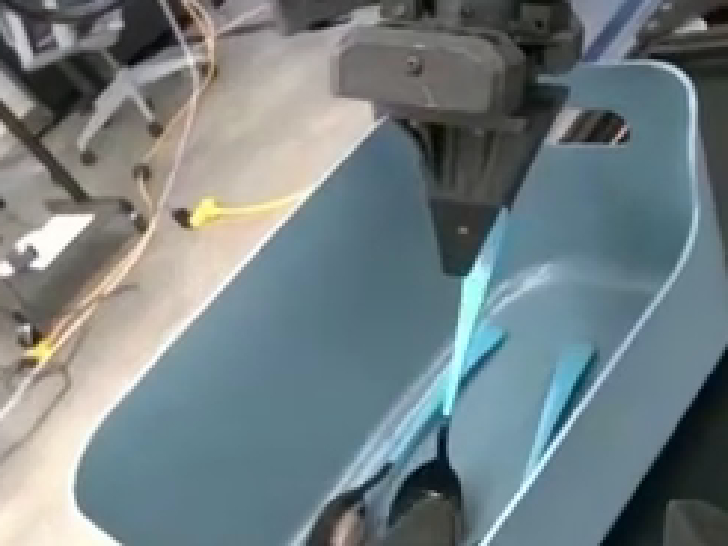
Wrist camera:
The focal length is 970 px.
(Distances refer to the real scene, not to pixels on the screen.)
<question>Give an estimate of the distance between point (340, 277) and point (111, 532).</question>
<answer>about 16.8 cm</answer>
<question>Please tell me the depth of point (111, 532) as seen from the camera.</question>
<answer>about 38.4 cm</answer>
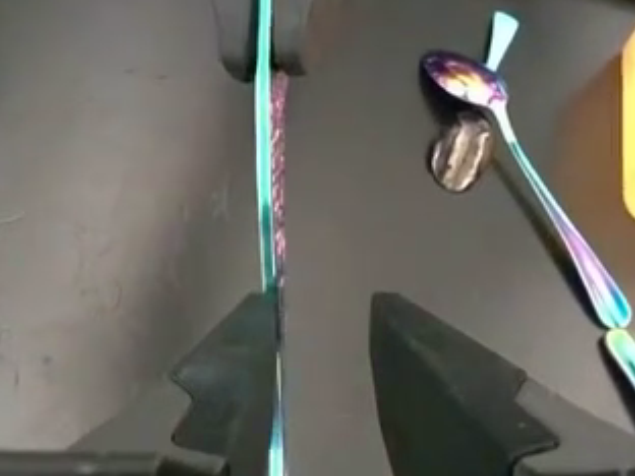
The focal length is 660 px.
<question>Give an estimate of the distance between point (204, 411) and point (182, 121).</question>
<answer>about 31.1 cm</answer>
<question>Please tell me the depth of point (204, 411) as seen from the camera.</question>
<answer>about 6.5 cm</answer>
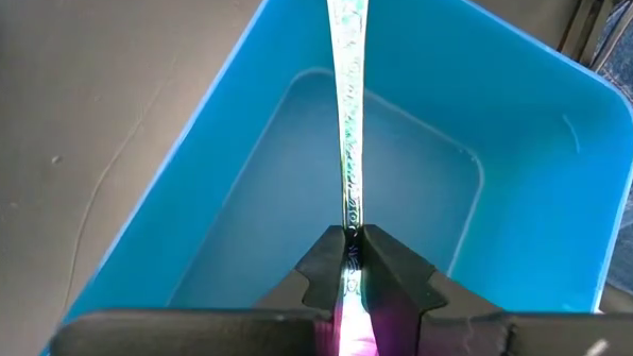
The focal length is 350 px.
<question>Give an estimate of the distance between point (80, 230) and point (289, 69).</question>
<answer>about 11.4 cm</answer>
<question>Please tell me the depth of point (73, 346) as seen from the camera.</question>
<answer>about 3.6 cm</answer>
